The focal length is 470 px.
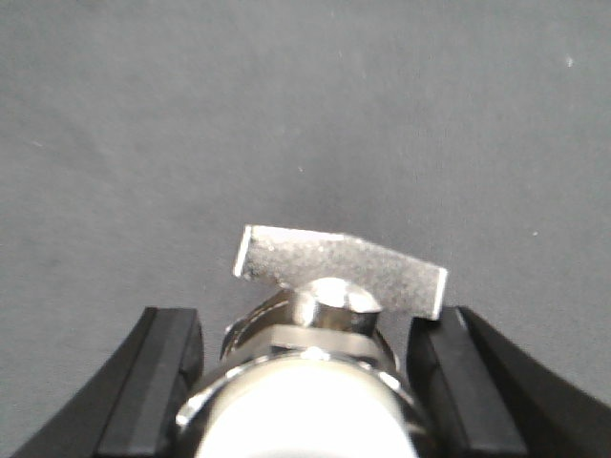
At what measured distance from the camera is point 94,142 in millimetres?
484

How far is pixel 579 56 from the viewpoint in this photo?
58.8 centimetres

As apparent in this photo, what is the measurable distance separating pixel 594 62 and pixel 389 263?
618 millimetres

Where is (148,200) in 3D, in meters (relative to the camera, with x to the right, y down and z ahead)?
(-0.150, -0.012, 0.455)

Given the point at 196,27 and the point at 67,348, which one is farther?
the point at 196,27

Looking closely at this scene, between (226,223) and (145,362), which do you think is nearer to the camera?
(145,362)

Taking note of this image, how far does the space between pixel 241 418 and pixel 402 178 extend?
1.404 ft

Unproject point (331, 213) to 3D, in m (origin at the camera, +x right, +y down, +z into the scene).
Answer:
(0.026, 0.000, 0.462)

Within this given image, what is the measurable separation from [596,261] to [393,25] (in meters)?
0.356

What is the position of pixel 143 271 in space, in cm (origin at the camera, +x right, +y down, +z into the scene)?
(-14.3, 5.2, 42.0)

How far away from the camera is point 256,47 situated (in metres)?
0.565

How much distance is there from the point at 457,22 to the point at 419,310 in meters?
0.588

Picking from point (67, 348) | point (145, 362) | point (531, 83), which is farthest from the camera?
point (531, 83)

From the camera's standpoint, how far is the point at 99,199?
0.452 meters

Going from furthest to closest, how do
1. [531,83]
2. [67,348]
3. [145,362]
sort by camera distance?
[531,83], [67,348], [145,362]

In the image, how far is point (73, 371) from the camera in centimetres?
37.7

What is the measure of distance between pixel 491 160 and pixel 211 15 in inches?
14.70

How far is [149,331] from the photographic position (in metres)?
0.104

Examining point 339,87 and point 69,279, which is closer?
point 69,279

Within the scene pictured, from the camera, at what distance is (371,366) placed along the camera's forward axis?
9.0 centimetres

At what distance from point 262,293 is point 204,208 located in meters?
0.103

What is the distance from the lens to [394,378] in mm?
90

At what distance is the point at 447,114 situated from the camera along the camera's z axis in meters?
0.530
